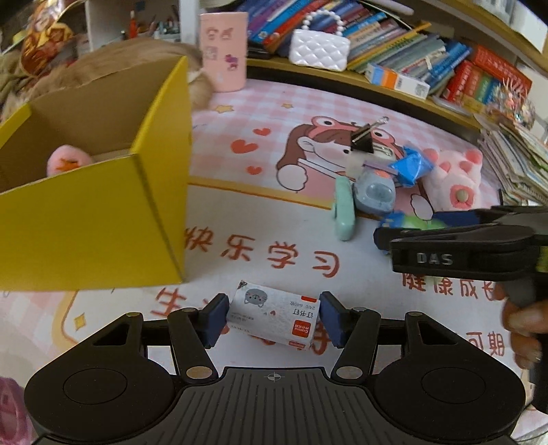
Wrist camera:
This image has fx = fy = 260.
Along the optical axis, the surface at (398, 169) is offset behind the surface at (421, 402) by 199 millimetres.
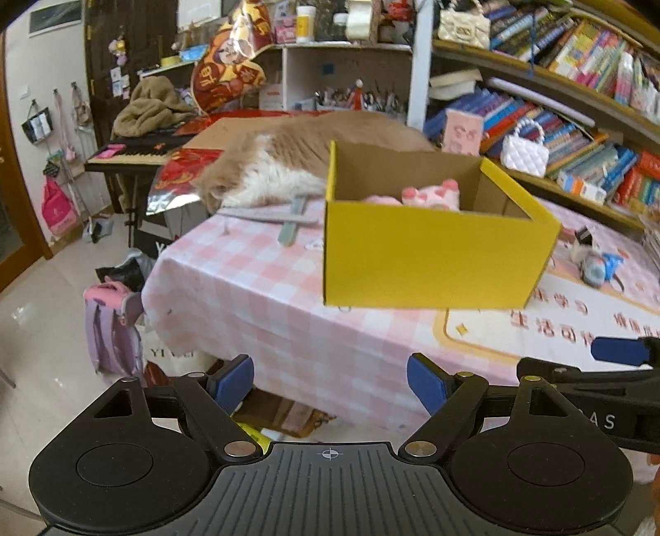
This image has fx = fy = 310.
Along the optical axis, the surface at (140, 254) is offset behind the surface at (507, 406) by 1022 millimetres.
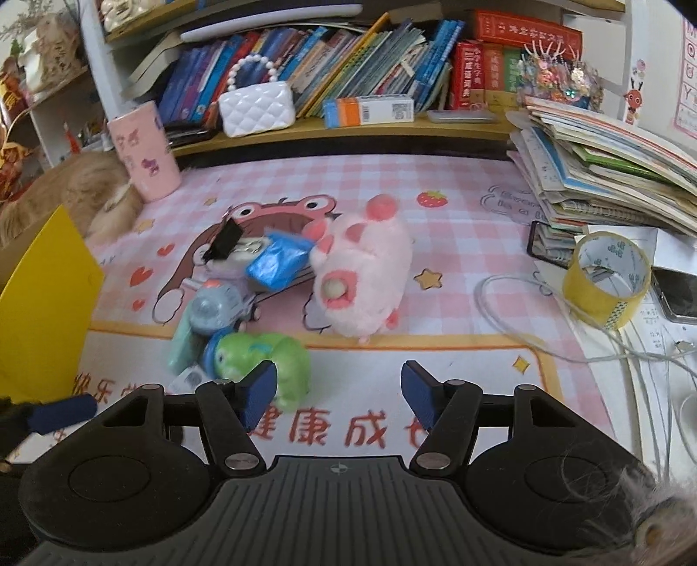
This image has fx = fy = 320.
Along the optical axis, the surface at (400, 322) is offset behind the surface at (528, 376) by 50 millimetres.
